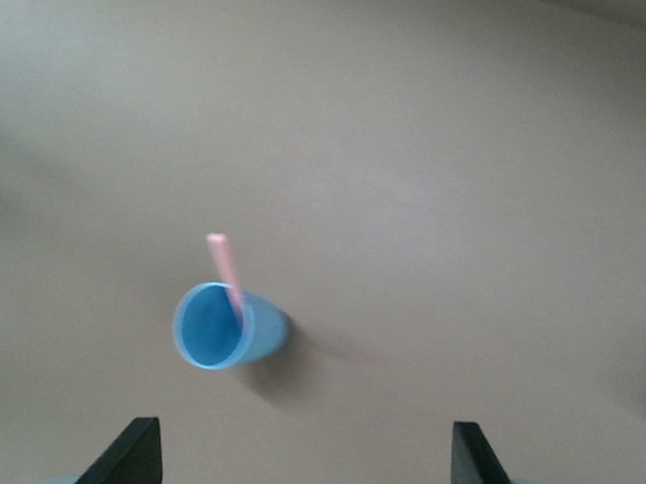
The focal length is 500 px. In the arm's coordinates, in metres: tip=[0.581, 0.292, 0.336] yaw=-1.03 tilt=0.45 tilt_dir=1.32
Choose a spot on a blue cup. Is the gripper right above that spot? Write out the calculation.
Blue cup: at (209, 338)
Going straight down, the gripper lands at: (442, 377)
Offset right in the image ≈ -0.215 m
Offset up in the image ≈ 0.042 m
Image right, in the arm's axes = (cos(yaw), sin(yaw)) = (cos(-1.03), sin(-1.03)) = (0.515, -0.857)
Image up, in the arm's axes = (-sin(yaw), cos(yaw)) = (0.857, 0.515)
Move = offset right × image right + offset up × image up = -0.215 × (0.515, -0.857) + 0.042 × (0.857, 0.515) = (-0.075, 0.206) m
Target = tip + move = (0.581, 0.292) + (-0.075, 0.206) = (0.506, 0.498) m
Distance to move = √((-0.075)² + 0.206²) = 0.219 m
Lined up (within 0.02 m)? 0.219 ≥ 0.02, so no
